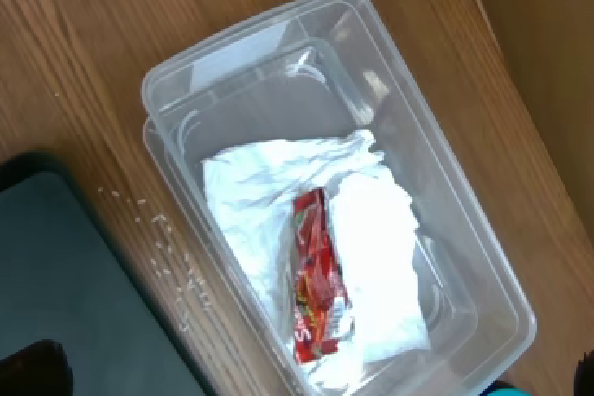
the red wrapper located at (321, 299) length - 13.0 cm
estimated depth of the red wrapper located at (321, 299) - 41.3 cm
